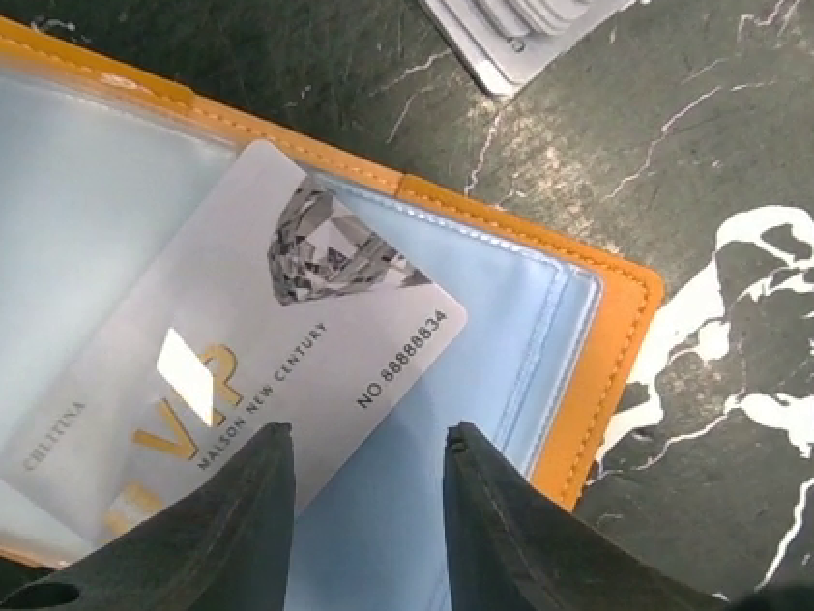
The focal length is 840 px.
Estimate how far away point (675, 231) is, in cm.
17.1
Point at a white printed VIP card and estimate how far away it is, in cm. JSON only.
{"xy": [281, 323], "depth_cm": 16.3}
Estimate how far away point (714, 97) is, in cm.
16.6
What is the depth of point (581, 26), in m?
0.159
